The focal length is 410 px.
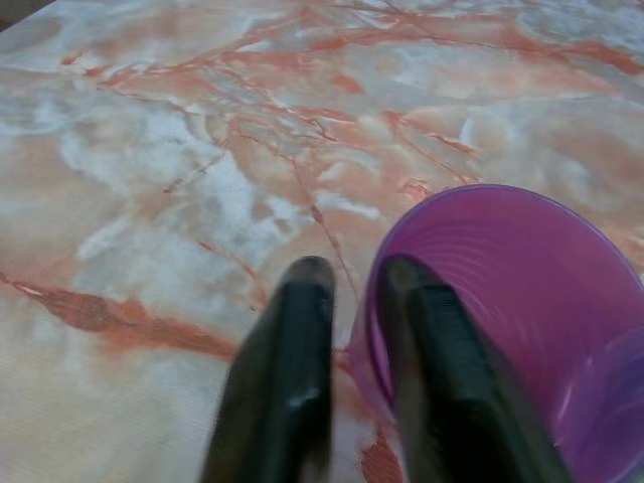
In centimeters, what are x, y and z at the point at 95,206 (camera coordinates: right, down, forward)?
(-11.8, -1.9, 20.9)

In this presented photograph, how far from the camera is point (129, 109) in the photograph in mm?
258

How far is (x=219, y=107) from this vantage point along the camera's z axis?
26.8cm

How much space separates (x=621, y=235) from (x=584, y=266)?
0.156m

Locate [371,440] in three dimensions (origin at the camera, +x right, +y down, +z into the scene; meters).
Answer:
(0.017, 0.075, 0.157)

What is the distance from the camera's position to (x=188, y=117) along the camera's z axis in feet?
0.851

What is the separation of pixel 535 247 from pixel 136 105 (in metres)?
0.248

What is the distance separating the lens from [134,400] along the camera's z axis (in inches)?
6.10

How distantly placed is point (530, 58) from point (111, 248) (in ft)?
1.199

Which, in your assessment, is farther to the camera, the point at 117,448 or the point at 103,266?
the point at 103,266

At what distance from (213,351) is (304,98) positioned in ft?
0.618

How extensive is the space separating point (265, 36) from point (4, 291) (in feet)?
0.857

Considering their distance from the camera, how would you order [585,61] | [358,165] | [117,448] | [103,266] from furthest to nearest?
1. [585,61]
2. [358,165]
3. [103,266]
4. [117,448]

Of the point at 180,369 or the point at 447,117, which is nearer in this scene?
the point at 180,369

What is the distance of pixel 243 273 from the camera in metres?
0.194

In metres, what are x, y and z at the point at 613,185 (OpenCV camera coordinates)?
(0.185, -0.038, 0.263)

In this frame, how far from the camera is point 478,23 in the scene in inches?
15.41

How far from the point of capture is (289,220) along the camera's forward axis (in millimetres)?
216

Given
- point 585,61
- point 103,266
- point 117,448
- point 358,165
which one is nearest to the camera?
point 117,448

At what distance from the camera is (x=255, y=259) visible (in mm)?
199

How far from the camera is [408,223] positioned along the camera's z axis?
0.384 ft

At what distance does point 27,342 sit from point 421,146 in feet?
0.760

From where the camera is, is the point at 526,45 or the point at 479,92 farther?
the point at 526,45
